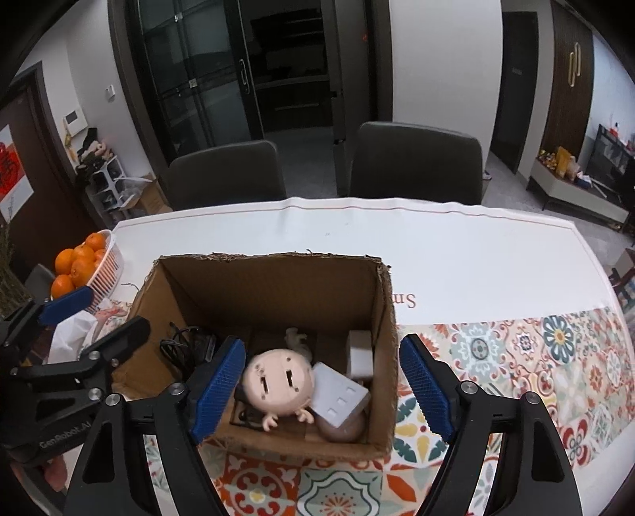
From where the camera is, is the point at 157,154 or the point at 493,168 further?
the point at 493,168

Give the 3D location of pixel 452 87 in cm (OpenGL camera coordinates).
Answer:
(64.4, 91.4, -80.7)

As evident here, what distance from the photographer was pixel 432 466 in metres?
0.19

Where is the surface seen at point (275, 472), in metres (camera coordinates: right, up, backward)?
(-0.052, -0.227, -0.206)

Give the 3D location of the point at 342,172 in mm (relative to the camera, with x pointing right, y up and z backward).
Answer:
(145, 698, -1588)

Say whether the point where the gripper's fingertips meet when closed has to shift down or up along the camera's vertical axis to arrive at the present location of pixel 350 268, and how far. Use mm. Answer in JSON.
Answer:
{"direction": "up", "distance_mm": 41}

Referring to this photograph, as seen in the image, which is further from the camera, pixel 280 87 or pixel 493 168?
pixel 280 87

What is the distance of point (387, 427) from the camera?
0.12 m

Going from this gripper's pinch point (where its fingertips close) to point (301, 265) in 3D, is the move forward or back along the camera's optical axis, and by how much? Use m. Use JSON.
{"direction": "forward", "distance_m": 0.082}

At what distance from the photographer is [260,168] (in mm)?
547

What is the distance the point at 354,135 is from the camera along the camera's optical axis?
1.33 m

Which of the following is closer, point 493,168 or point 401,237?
point 401,237

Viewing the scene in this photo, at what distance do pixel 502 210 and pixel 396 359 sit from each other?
1.741ft

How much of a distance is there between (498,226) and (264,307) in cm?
49.0

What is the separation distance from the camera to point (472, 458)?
4.0cm

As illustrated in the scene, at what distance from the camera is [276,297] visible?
0.25 metres

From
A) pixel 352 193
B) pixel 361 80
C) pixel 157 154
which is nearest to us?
pixel 352 193

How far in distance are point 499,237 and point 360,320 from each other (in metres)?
0.37

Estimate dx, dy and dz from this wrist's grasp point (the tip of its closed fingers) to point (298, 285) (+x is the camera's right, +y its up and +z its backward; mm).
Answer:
(-23, 25, -104)

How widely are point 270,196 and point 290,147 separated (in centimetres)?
228.5

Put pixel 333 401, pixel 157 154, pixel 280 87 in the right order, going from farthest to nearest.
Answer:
pixel 280 87, pixel 157 154, pixel 333 401

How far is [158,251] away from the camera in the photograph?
47.6 cm

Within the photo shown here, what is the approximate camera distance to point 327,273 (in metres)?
0.21

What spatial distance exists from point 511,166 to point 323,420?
3.20 m

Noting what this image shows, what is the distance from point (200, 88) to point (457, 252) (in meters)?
1.54

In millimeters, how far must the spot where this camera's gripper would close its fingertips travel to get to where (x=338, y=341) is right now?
174

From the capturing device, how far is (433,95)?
2.865 ft
